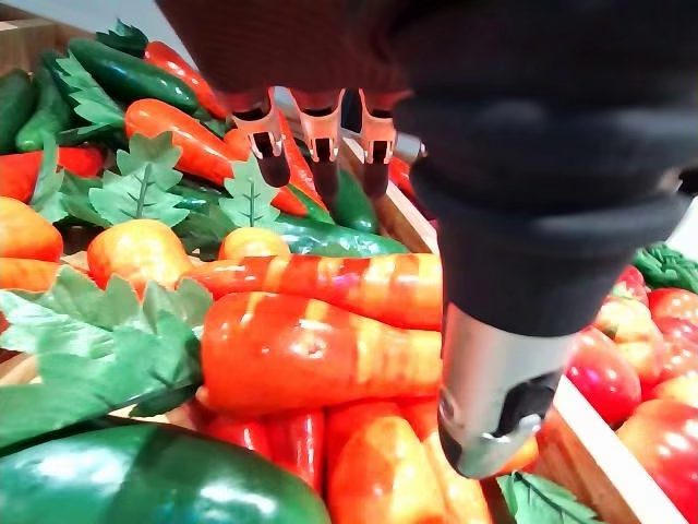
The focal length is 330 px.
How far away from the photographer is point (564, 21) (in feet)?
0.126

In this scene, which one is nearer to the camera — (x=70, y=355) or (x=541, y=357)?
(x=541, y=357)

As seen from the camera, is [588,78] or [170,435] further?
[170,435]

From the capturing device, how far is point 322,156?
0.559 feet

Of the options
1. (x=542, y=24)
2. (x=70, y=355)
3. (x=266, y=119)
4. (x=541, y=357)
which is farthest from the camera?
(x=266, y=119)

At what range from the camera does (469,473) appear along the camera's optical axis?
81mm

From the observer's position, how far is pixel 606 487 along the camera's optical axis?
0.132 meters

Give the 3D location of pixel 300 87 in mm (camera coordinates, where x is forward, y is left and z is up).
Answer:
(80, 14, 44)

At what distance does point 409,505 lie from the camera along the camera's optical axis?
0.350 ft

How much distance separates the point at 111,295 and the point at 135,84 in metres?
0.325

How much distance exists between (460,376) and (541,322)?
0.022 m

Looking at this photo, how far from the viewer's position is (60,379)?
9.0 centimetres

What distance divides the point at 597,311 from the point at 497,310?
2.0cm

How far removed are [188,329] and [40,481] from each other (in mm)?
51

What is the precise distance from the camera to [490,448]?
79 millimetres

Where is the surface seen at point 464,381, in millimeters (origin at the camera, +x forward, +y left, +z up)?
(75, -24, -25)

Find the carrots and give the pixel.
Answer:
(317, 349)

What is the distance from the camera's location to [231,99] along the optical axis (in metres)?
0.108
